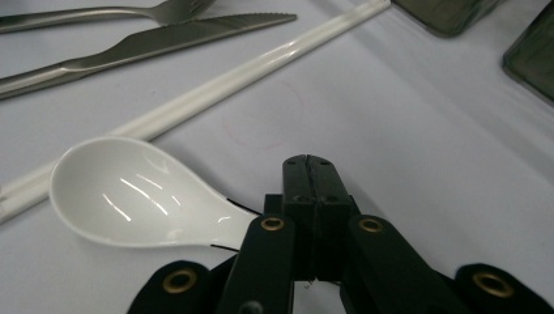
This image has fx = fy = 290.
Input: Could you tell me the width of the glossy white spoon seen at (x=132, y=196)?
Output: 1.5 inches.
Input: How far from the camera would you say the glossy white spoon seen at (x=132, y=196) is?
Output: 3.9 inches.
